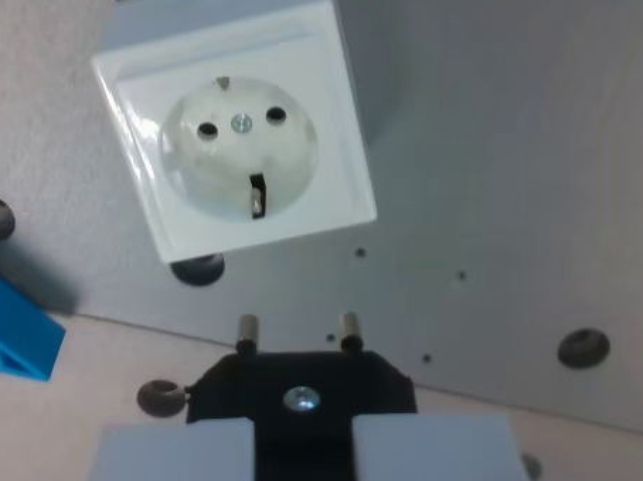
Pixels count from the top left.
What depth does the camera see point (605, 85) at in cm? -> Roughly 26.2 cm.
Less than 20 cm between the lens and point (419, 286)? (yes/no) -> no
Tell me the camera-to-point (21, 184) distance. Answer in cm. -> It's roughly 27.2 cm from the lens.
